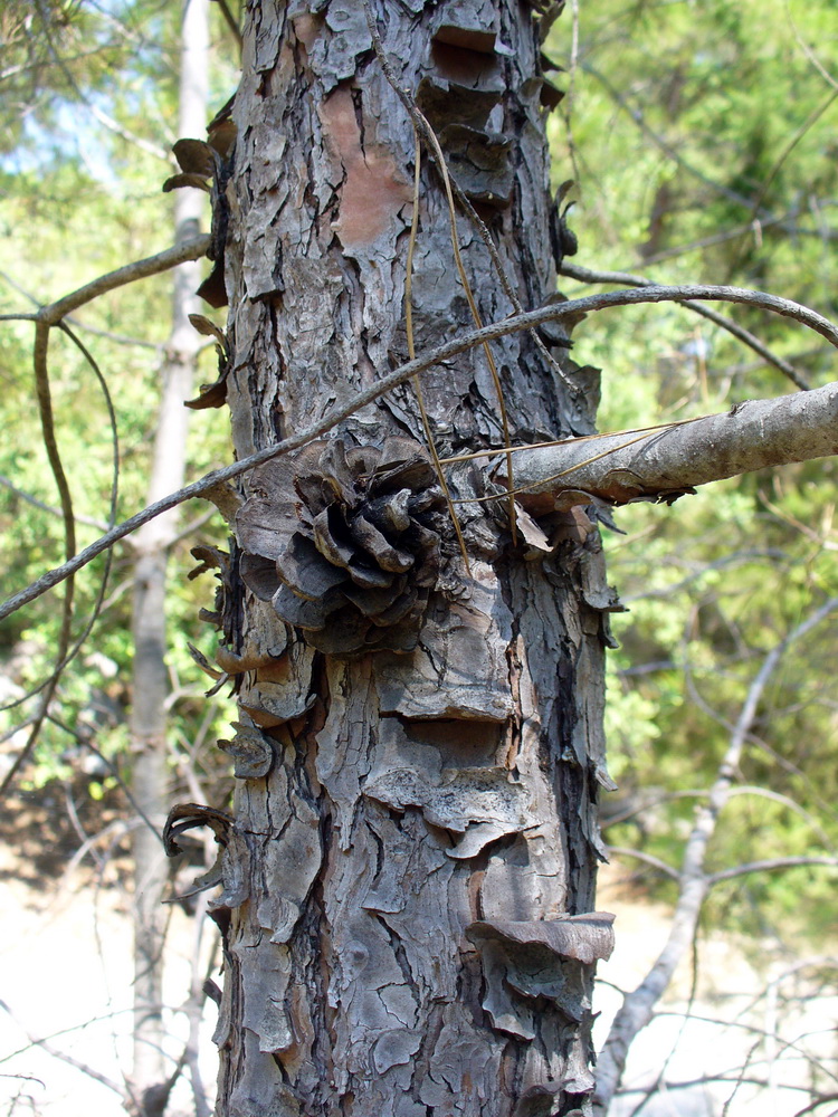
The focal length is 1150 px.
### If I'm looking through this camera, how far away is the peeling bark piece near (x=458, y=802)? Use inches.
15.0in or so.

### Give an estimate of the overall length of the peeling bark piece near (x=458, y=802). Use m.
Looks like 0.056m.

